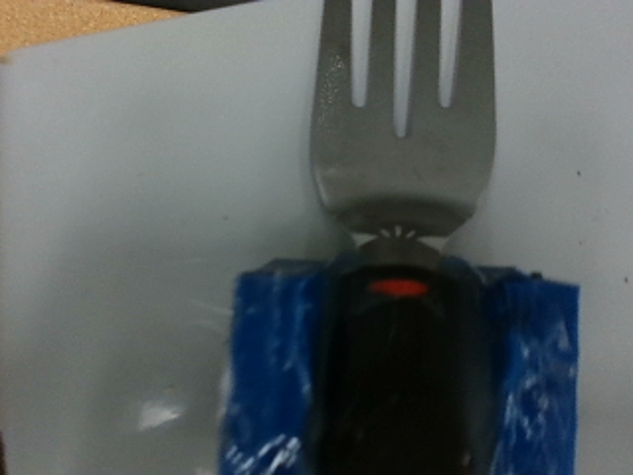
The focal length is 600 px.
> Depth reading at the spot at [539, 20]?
15.0 centimetres.
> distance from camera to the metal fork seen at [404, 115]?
14.2 centimetres.
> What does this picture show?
A metal fork with a dark handle sits between two shiny blue pads above a pale, smooth surface.
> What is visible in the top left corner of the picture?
A tan, speckled surface
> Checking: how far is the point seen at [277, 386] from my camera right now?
8.2 centimetres.
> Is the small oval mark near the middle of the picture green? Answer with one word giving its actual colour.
Red
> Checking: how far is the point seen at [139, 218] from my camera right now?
14.1 centimetres.
